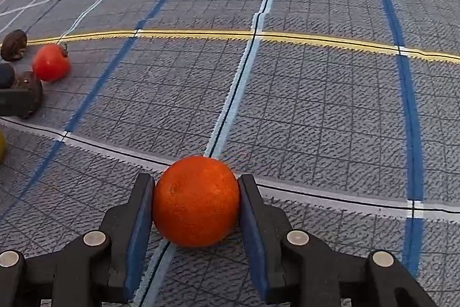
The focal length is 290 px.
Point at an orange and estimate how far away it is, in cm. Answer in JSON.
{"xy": [196, 197], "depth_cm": 9.9}
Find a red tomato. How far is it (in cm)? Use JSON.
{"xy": [51, 66], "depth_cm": 22.1}
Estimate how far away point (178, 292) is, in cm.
10.7
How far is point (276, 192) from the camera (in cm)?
12.7
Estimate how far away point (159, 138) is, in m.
0.17
